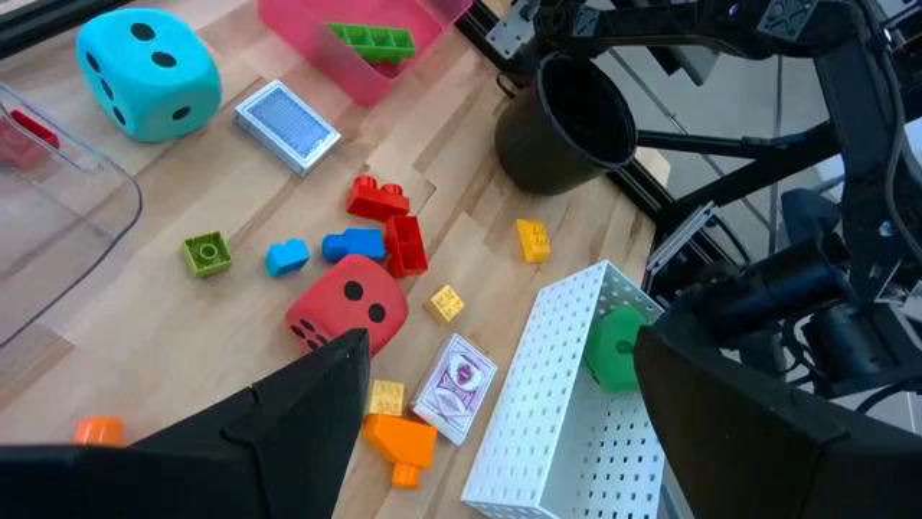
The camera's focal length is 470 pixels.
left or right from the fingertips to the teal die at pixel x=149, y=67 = left
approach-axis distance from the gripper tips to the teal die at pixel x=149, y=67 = 12.1 inches
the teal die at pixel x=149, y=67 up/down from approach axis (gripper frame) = up by 3.1 inches
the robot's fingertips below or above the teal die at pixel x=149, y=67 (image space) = below
